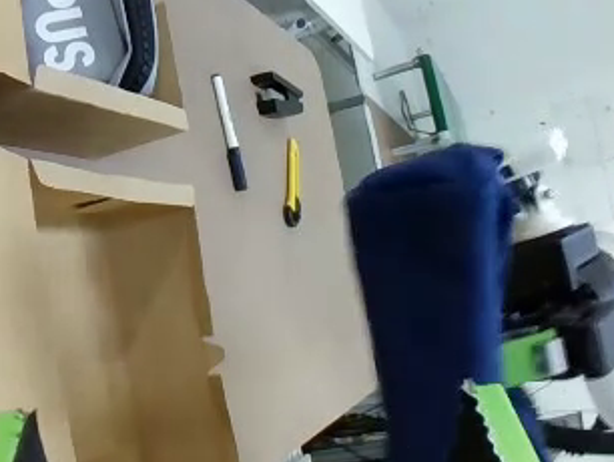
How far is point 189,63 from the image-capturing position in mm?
764

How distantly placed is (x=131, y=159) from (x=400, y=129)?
2.022 m

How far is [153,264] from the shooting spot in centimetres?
53.7

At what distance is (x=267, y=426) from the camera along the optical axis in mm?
771

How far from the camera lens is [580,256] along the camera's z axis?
427 mm

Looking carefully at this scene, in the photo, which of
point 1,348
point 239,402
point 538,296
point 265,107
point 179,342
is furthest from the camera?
point 265,107

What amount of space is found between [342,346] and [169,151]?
1.610ft

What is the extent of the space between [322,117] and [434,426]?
0.939m

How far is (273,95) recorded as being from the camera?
3.239 feet

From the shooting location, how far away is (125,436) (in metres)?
0.524

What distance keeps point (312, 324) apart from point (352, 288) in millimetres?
235

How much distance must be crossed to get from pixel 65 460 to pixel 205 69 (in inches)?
22.18

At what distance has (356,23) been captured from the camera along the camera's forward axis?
1.817m

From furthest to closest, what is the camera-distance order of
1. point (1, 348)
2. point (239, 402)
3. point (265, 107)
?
point (265, 107), point (239, 402), point (1, 348)

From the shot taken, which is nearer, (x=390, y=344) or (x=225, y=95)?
(x=390, y=344)

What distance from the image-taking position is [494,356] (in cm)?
31.3

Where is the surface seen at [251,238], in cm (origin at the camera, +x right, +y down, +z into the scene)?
(-6.3, 0.8, 83.5)

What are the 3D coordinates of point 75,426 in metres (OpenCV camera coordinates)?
(-0.157, 0.135, 0.469)

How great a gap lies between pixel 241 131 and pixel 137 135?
0.377m

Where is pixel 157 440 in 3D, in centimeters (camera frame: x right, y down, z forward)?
(-11.2, 16.1, 53.3)

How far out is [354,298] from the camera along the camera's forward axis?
1.176 meters

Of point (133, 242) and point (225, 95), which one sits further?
point (225, 95)

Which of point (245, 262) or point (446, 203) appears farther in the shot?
point (245, 262)
